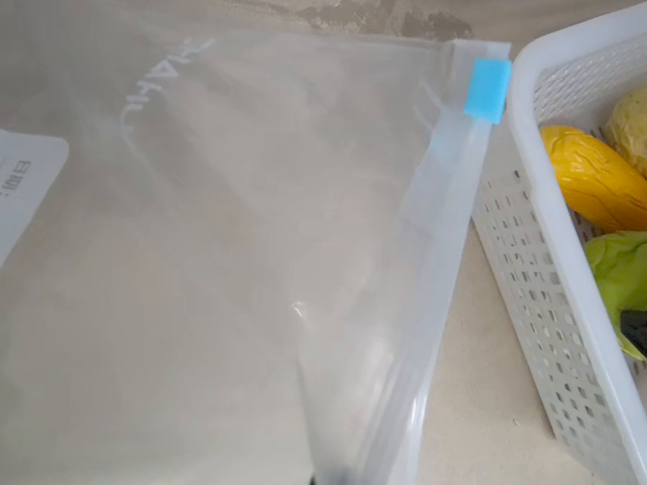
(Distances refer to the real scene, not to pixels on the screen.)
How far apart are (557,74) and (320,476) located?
9.58 inches

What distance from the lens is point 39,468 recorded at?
227 mm

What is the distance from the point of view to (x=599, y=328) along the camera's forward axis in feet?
0.696

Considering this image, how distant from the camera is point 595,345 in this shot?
0.694 ft

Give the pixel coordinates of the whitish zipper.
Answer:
[439,205]

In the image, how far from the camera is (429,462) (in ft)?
0.953

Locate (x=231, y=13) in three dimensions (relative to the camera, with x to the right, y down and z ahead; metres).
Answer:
(-0.055, -0.129, 0.286)

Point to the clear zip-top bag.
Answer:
(126, 257)

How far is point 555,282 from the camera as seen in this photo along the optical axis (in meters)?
0.242

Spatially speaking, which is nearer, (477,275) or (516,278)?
(516,278)

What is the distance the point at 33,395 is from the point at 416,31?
30.2cm

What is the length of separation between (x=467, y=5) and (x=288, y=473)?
0.319 meters

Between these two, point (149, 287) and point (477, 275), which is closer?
point (149, 287)

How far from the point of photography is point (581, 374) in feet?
0.834

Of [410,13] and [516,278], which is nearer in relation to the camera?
[516,278]

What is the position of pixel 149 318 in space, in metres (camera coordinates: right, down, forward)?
(-0.087, 0.035, 0.247)

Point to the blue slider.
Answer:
(487,91)

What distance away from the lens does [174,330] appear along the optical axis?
249mm

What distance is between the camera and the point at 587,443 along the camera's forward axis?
278 mm

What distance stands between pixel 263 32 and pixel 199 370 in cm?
18.7
